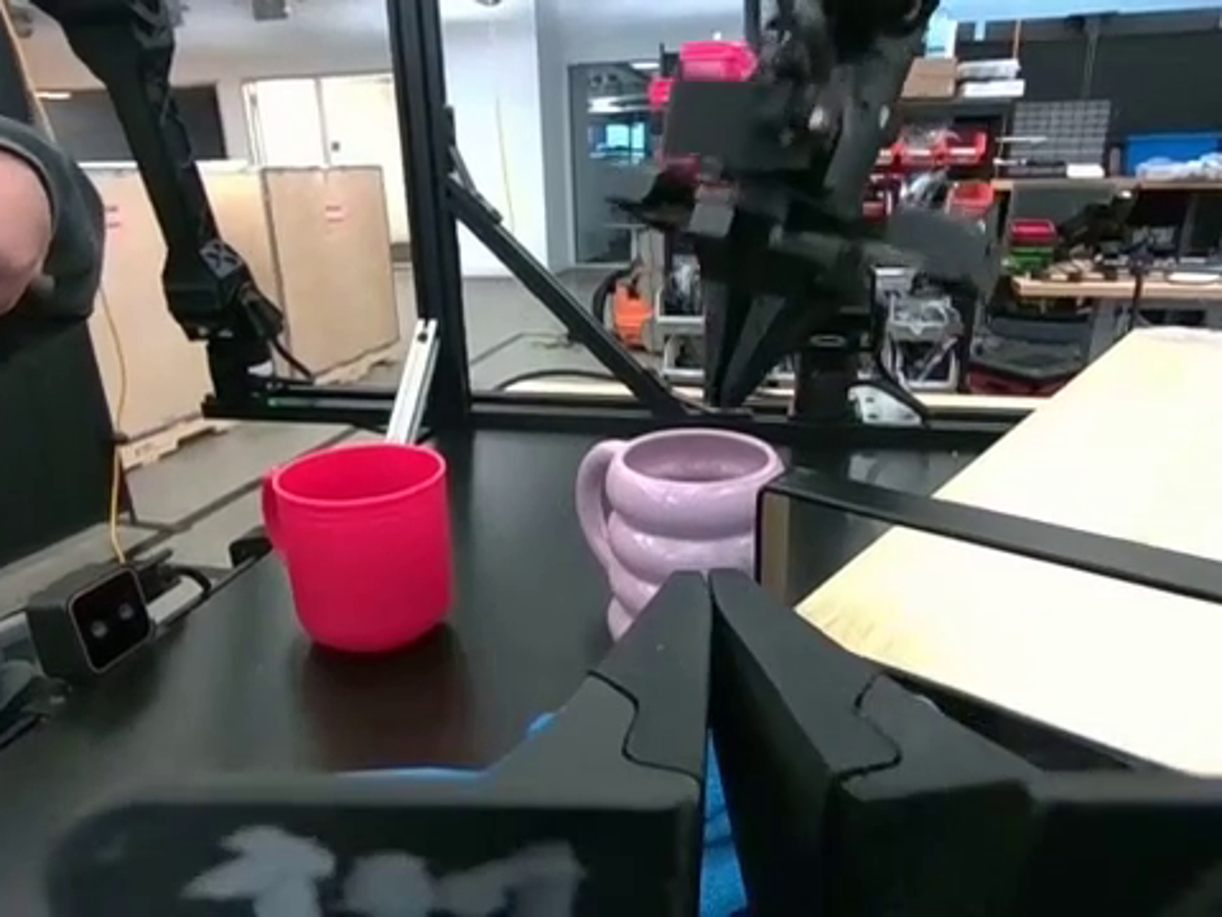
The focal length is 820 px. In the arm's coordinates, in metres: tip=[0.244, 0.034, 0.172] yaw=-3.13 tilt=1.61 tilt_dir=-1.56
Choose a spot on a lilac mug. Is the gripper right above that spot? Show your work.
Lilac mug: at (665, 495)
Where the gripper would land: (698, 825)
Gap right in the image ~ 0.007 m, after correcting for the viewing angle (in raw pixels, the point is left of the landing spot)
Gap up in the image ~ 0.250 m
Image right, in the arm's axes = (cos(yaw), sin(yaw)) = (cos(-3.13), sin(-3.13)) = (-1.000, -0.012)
Image up, in the arm's axes = (-sin(yaw), cos(yaw)) = (0.012, -1.000)
Move = gap right * image right + gap up * image up = 0.007 * (-1.000, -0.012) + 0.250 * (0.012, -1.000) = (-0.004, -0.250) m
Target = tip + move = (0.244, 0.034) + (-0.004, -0.250) = (0.240, -0.216) m
Distance to move = sqrt((-0.004)**2 + (-0.250)**2) = 0.250 m
Lined up (within 0.02 m)? 0.250 >= 0.02, so no
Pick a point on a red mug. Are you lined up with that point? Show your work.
Red mug: at (350, 548)
Where the gripper would land: (698, 825)
Gap right in the image ~ -0.146 m
Gap up in the image ~ 0.268 m
Image right, in the arm's axes = (cos(yaw), sin(yaw)) = (cos(-3.13), sin(-3.13)) = (-1.000, -0.012)
Image up, in the arm's axes = (-sin(yaw), cos(yaw)) = (0.012, -1.000)
Move = gap right * image right + gap up * image up = -0.146 * (-1.000, -0.012) + 0.268 * (0.012, -1.000) = (0.149, -0.266) m
Target = tip + move = (0.244, 0.034) + (0.149, -0.266) = (0.393, -0.232) m
Distance to move = sqrt(0.149**2 + (-0.266)**2) = 0.305 m
Lined up (within 0.02 m)? 0.305 >= 0.02, so no
